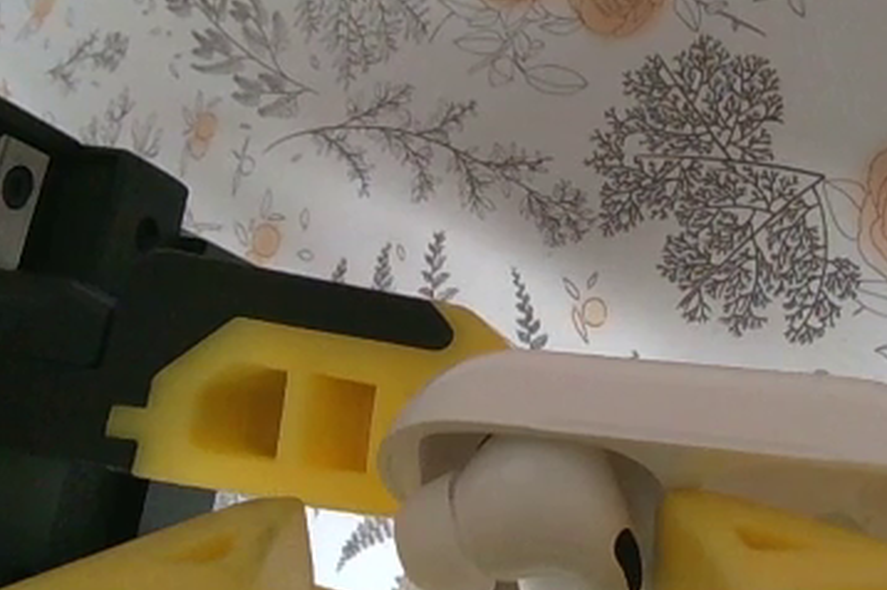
finger-to-white earbud at 531,549 gap	0.8 centimetres.
gripper line to the open white case at 714,444, vertical (wrist cam)	Up 1.4 centimetres.
depth reading for the open white case at 714,444	8.5 centimetres.
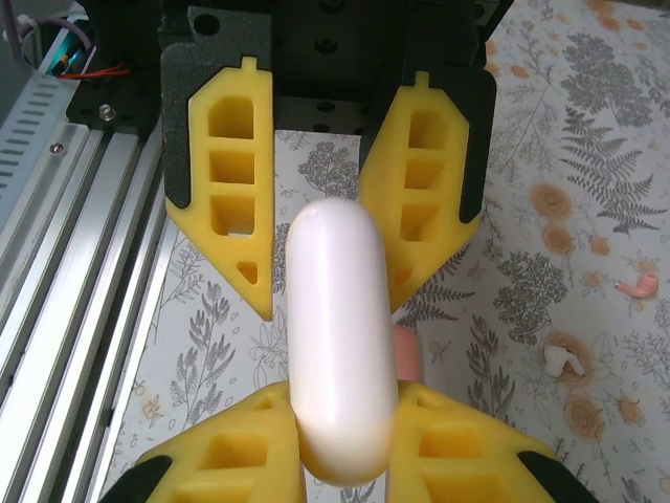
finger-to-coral-pink earbud at 639,288 gap	34.9 centimetres.
gripper line to the white charging case at 340,314, vertical (wrist cam)	Up 2.8 centimetres.
depth reading for the white charging case at 340,314	7.7 centimetres.
